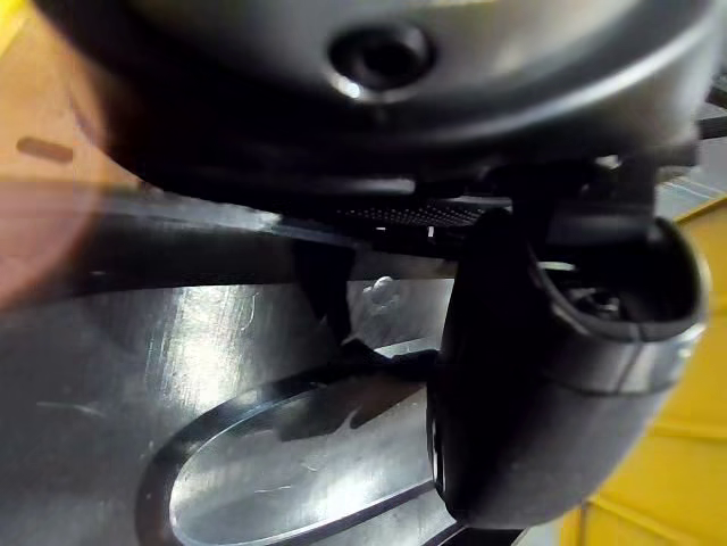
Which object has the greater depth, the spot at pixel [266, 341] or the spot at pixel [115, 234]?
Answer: the spot at pixel [266, 341]
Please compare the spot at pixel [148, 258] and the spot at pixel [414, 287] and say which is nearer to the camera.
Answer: the spot at pixel [148, 258]
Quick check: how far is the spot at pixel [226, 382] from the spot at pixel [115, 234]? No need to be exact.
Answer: 4 cm
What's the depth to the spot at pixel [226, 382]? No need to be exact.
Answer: 9 cm
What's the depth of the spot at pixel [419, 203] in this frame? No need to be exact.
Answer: 7 cm
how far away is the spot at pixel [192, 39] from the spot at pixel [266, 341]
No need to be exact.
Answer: 6 cm
